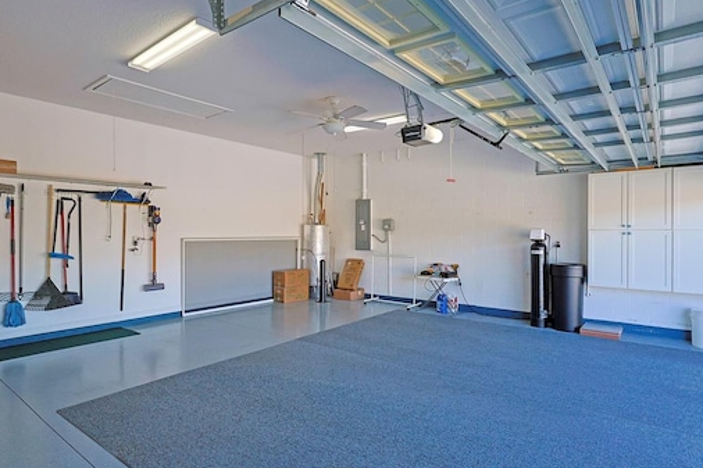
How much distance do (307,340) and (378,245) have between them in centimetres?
351

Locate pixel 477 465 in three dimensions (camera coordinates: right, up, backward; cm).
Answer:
(78, -143, -249)

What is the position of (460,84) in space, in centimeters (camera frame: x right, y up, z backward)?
(83, 113, -309)

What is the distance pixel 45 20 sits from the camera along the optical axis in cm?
332

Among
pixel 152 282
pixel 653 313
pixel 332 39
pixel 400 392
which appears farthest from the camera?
pixel 152 282

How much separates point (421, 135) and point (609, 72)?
190 cm

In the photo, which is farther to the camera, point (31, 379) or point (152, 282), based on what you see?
point (152, 282)

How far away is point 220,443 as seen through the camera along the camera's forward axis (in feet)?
9.28

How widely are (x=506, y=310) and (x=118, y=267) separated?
603 cm

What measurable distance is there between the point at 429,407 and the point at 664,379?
244 cm

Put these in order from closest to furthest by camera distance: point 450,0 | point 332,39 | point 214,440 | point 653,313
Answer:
point 450,0, point 332,39, point 214,440, point 653,313

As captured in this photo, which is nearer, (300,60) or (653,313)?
(300,60)

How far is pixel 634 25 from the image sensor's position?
2211mm

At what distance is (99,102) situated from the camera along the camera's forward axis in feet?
17.7

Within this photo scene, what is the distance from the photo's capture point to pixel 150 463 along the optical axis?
2.61 metres

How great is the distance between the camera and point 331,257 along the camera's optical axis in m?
9.37

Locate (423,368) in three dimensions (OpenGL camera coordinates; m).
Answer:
(0.76, -1.41, -4.29)

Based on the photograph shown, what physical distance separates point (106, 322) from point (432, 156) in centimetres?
591

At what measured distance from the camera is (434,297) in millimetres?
7765

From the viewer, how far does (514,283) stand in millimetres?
6662

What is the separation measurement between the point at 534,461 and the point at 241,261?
6241mm

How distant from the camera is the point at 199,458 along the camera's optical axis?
2.65 metres

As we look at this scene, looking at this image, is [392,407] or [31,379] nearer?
[392,407]
